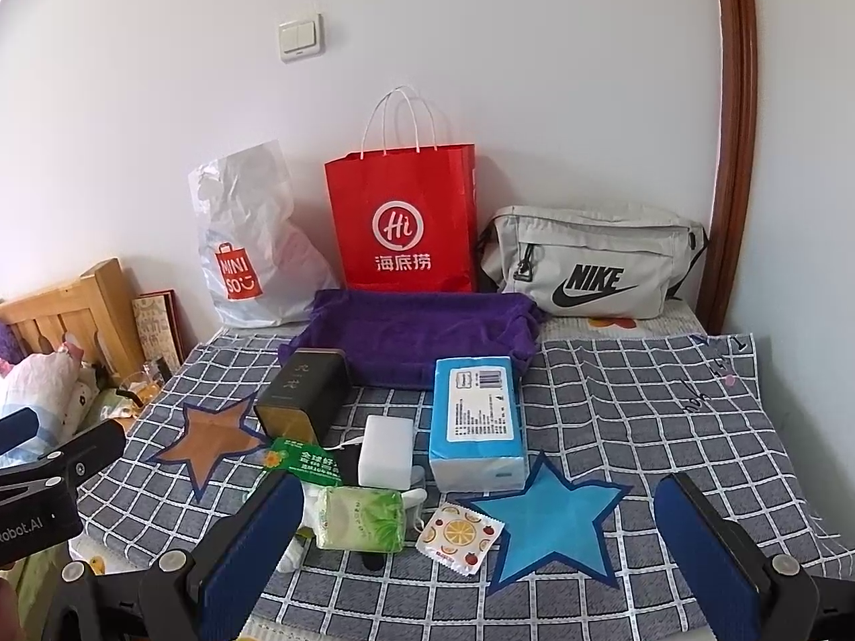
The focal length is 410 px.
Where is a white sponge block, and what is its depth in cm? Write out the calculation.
Location: (387, 452)
Opposite edges: (361, 450), (412, 455)
Size in pixels = sqrt((412 - 361)^2 + (455 - 450)^2) = 51 px
Physical size ≈ 4.9 cm
Distance from the camera = focal length * physical size / size in pixels = 410 * 4.9 / 51 = 39.4 cm
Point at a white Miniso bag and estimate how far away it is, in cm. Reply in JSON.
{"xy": [250, 254], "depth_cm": 57.4}
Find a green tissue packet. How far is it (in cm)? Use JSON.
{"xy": [364, 519], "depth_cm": 32.6}
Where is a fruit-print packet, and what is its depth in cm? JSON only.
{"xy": [459, 534], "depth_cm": 35.3}
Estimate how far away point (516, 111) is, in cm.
63.4
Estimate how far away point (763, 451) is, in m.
0.399
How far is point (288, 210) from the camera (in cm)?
59.8
